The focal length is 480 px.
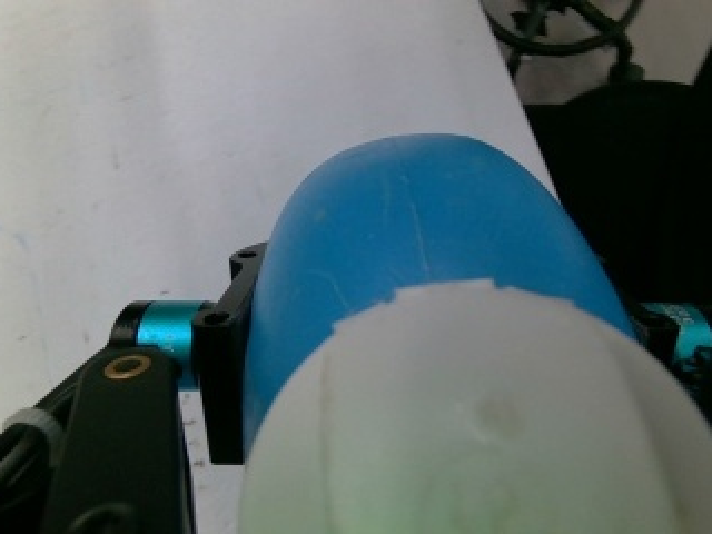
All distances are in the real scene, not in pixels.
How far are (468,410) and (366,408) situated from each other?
0.042 ft

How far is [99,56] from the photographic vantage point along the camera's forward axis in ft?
1.025

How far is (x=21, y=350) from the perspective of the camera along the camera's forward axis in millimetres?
285

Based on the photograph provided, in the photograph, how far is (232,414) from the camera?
0.097 metres

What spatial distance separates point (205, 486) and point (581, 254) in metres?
0.240

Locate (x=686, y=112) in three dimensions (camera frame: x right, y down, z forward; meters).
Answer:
(0.249, -0.116, 0.354)

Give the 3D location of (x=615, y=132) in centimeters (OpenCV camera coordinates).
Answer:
(20.1, -10.5, 36.7)

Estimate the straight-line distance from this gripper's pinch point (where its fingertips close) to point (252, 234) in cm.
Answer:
18.4

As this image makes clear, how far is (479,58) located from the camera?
0.932ft

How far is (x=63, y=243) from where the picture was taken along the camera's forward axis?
11.54 inches

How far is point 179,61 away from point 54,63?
8.4 centimetres

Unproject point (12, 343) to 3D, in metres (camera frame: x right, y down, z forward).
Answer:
(-0.201, 0.045, 0.286)

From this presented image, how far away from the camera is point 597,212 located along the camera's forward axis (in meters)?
0.366

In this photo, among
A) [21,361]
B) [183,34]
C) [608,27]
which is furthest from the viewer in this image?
[608,27]

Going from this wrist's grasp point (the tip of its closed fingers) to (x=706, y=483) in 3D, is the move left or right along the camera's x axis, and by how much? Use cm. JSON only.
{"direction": "right", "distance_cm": 3.0}

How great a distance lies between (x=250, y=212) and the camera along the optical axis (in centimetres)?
28.3

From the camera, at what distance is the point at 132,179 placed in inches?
11.61

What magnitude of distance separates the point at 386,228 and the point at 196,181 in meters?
0.229

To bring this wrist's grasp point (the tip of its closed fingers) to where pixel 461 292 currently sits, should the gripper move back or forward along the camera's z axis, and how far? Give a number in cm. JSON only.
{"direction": "back", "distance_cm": 4.0}

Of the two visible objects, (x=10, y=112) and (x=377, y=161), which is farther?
(x=10, y=112)

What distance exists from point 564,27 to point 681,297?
2.486ft

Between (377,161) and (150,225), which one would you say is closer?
(377,161)

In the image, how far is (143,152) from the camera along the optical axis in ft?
0.975

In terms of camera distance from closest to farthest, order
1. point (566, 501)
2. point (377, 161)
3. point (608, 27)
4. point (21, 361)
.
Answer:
point (566, 501), point (377, 161), point (21, 361), point (608, 27)

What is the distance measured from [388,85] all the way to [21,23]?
9.82 inches

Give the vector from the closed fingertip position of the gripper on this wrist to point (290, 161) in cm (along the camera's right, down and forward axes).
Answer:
(-5.1, -7.0, 17.2)

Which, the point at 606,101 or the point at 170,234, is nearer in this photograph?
the point at 170,234
